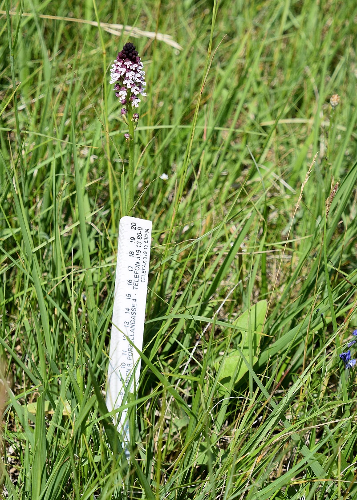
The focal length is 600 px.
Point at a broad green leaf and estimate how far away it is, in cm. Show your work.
Location: (246, 344)
Endpoints: (226, 386), (264, 300)
Apparent size = √((264 − 226)² + (386 − 300)²) = 94 px
Actual size ≈ 7.6 cm
Depth = focal length × actual size / apparent size = 600 × 7.6 / 94 = 48.5 cm
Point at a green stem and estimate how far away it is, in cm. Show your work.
Location: (130, 164)
Endpoints: (130, 110), (130, 214)
Apparent size = 214 − 110 = 104 px
Actual size ≈ 7.3 cm
Depth = focal length × actual size / apparent size = 600 × 7.3 / 104 = 42.1 cm
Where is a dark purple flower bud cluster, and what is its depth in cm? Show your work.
Location: (128, 76)
Endpoints: (125, 113), (126, 43)
Apparent size = √((126 − 125)² + (113 − 43)²) = 70 px
Actual size ≈ 4.7 cm
Depth = focal length × actual size / apparent size = 600 × 4.7 / 70 = 40.3 cm
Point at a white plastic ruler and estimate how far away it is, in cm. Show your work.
Location: (128, 312)
Endpoints: (124, 438), (136, 220)
Apparent size = √((136 − 124)² + (438 − 220)²) = 218 px
Actual size ≈ 15.7 cm
Depth = focal length × actual size / apparent size = 600 × 15.7 / 218 = 43.2 cm
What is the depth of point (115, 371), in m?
0.440
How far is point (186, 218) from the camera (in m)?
0.609
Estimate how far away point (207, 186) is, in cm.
64.3
